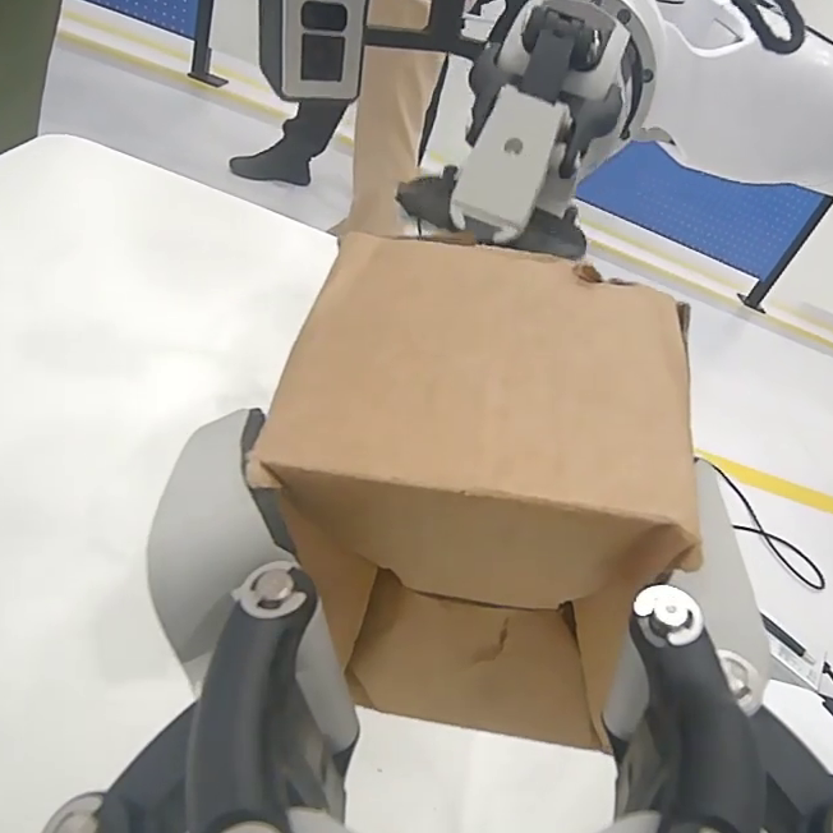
the brown carton @ column 472, row 447_width	0.08m
the brown carton @ column 472, row 447 measured length	0.11m
the brown carton @ column 472, row 447 z-depth	0.11m
